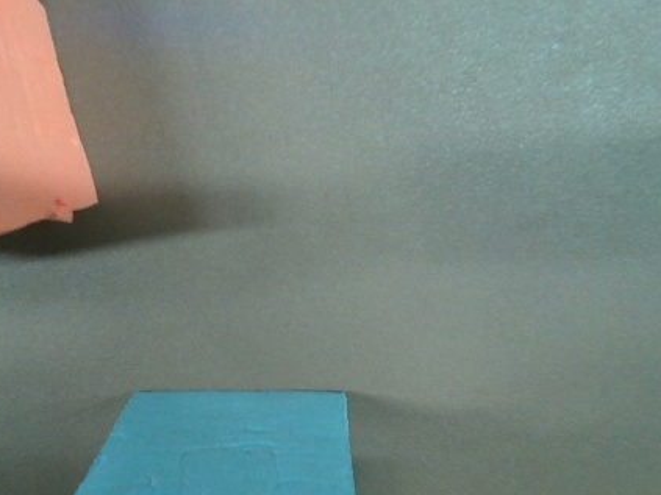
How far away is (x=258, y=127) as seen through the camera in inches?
6.19

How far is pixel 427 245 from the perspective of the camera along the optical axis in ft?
0.536

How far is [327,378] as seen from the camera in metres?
0.168

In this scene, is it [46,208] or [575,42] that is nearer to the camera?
[46,208]

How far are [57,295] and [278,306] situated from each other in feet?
0.206

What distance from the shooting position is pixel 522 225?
0.163m

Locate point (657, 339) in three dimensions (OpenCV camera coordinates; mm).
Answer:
(87, 25, 169)

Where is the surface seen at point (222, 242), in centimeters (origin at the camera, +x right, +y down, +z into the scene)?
(-2.9, -0.1, 16.2)

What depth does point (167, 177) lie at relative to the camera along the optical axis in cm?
15.9

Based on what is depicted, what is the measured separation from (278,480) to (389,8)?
0.372ft

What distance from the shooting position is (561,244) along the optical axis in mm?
164

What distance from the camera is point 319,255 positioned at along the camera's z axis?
0.163m

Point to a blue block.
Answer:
(219, 494)

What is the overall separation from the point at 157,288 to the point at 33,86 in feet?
0.194

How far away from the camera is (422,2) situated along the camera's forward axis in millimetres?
154

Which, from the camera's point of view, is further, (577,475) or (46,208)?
(577,475)

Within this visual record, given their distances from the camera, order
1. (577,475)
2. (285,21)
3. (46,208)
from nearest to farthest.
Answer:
(46,208) → (285,21) → (577,475)

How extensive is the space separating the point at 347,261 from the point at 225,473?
65 mm
